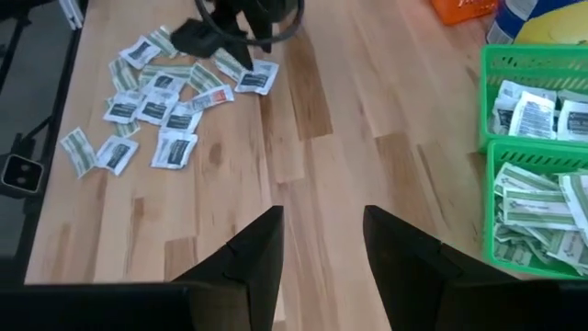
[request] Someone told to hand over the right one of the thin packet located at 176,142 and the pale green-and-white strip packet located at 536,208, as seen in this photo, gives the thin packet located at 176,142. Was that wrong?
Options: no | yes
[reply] yes
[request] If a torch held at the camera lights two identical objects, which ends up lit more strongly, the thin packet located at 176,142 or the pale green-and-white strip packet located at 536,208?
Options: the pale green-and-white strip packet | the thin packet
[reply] the pale green-and-white strip packet
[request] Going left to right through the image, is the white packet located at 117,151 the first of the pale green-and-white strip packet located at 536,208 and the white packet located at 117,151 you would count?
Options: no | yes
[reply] yes
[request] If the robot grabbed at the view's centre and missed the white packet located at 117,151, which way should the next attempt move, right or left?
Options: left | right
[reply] left
